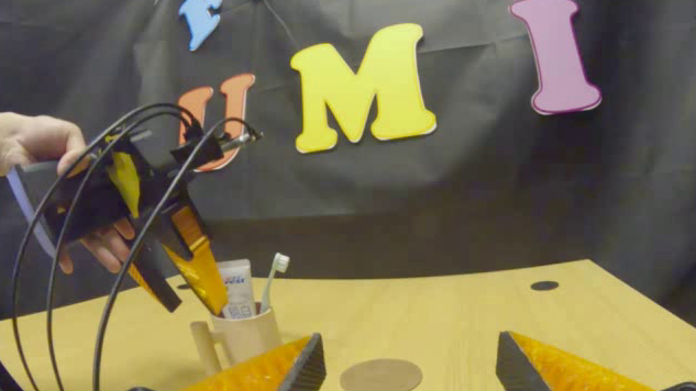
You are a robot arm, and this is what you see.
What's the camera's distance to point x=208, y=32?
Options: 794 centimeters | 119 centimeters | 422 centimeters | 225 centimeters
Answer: 119 centimeters
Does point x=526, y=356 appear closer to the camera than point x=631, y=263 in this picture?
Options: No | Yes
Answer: Yes
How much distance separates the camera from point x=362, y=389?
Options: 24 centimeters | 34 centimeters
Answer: 34 centimeters
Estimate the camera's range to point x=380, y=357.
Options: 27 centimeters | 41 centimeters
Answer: 41 centimeters
